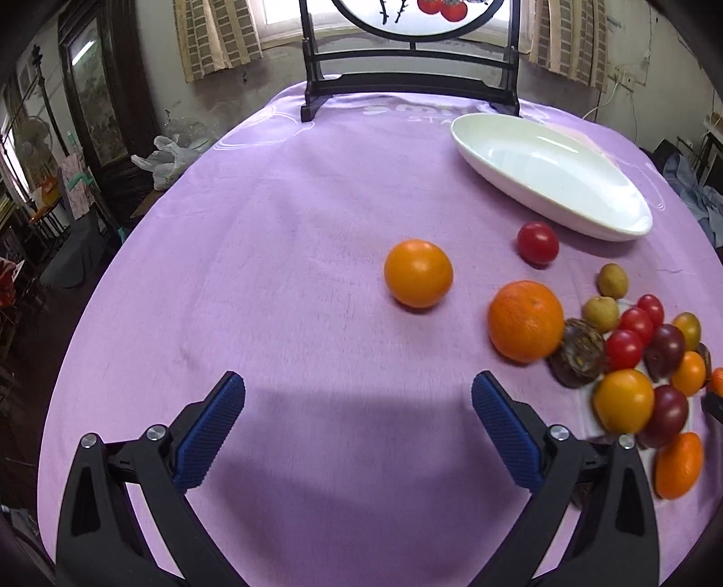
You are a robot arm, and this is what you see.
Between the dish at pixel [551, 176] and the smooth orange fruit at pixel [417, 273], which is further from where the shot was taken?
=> the dish
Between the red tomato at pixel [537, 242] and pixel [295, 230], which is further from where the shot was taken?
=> pixel [295, 230]
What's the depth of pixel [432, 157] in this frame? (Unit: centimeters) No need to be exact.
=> 26 centimeters
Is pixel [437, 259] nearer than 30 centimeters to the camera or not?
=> yes
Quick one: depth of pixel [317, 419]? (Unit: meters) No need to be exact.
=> 0.12 meters
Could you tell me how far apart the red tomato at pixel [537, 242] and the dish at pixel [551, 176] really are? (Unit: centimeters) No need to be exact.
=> 16 centimeters
